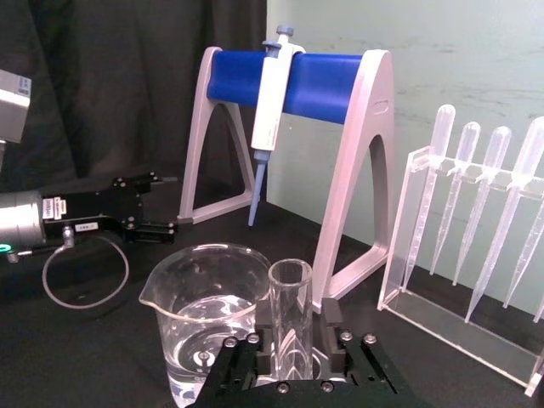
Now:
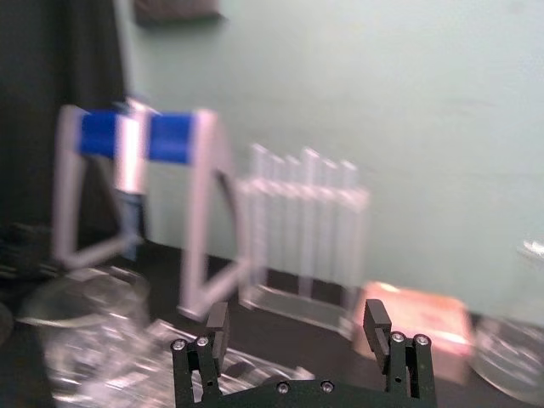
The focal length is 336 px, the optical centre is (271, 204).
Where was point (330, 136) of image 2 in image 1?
[515, 100]
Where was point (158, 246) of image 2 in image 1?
[278, 211]
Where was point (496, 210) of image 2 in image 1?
out of view
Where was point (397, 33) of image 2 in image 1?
out of view
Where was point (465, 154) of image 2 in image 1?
out of view
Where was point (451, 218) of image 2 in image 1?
out of view
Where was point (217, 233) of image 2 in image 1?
hidden
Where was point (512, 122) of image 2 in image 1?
out of view
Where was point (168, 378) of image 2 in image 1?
hidden
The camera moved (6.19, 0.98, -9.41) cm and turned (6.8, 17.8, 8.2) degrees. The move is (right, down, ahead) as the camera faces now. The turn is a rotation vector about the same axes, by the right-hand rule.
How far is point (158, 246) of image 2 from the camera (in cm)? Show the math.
Match in image 1: (278, 211)
Lens distortion: small
With the camera's turn undone = (278, 211) rotated by (-6.8, -17.8, -8.2) degrees = (175, 259)
Parallax in x = 175 - 158 = 17 px
Pixels from centre = 175 - 271 = -96 px
Depth = (focal length · move right - pixels from centre · move ahead) / parallax = (336 · 6.19 - (-96) · (-9.41)) / 17 = (2079.84 - 903.36) / 17 = 1176.48 / 17 = 69.2 cm
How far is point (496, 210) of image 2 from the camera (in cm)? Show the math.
Match in image 1: out of view, so can't triangulate
Depth by eye ≈ 68.6 cm
